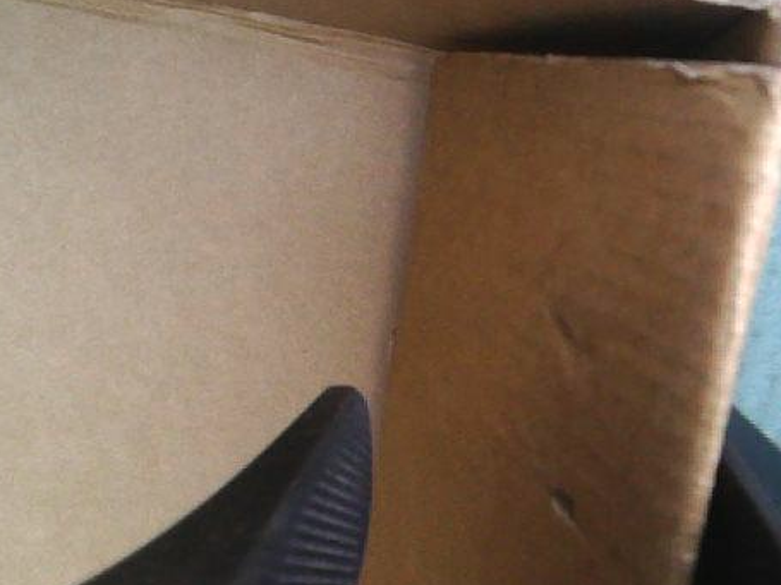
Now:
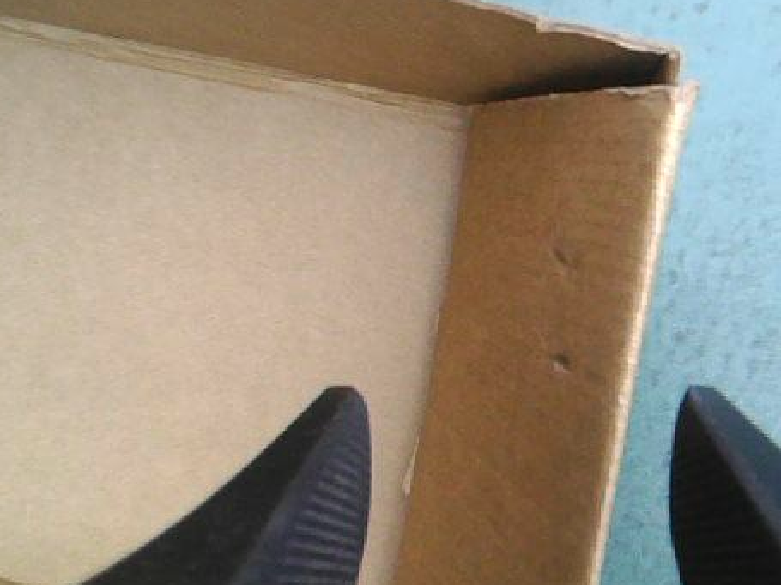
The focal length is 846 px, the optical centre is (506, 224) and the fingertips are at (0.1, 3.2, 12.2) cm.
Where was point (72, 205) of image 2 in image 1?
out of view
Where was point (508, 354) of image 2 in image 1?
[483, 450]
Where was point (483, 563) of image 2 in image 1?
out of view
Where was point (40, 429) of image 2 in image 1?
out of view
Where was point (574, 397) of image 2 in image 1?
[586, 577]
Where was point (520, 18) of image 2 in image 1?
out of view
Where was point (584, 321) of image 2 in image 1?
[603, 454]
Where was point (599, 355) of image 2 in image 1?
[630, 527]
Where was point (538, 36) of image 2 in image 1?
out of view
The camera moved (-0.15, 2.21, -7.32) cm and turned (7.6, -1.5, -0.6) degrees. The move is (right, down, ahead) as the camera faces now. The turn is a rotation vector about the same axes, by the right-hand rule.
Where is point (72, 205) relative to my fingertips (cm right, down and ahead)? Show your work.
Same point in image 1: out of view, so can't triangulate
Depth by eye ≈ 27.3 cm
Right of the camera ≈ -13.8 cm
Down from the camera ≈ -0.6 cm
From the fingertips = (right, down, depth) - fingertips = (-13.8, -0.6, 27.3) - (0.1, 3.2, 12.2) = (-13.9, -3.8, 15.1) cm
Is that point where the fingertips would close? no
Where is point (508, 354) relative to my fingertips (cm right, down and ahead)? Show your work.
Same point in image 1: (483, 450)
Lens distortion: small
With the camera's turn undone = (483, 450) rotated by (-7.6, 1.5, 0.6) degrees = (502, 575)
Parallax in y = 575 - 354 = 221 px
Pixels from centre = 575 - 224 = 351 px
Depth = (focal length × move down - pixels from centre × move ahead) / parallax = (846 × 2.21 - 351 × (-7.32)) / 221 = (1869.66 - (-2569.32)) / 221 = 4438.98 / 221 = 20.1 cm
Right of the camera = (x - centre x) × depth / focal length = (508 - 506) × 20.1 / 846 = 0.0 cm
Down from the camera = (y - centre y) × depth / focal length = (354 - 224) × 20.1 / 846 = 3.1 cm
From the fingertips = (right, down, depth) - fingertips = (0.0, 3.1, 20.1) - (0.1, 3.2, 12.2) = (-0.1, -0.1, 7.9) cm
Is that point where the fingertips would close? no
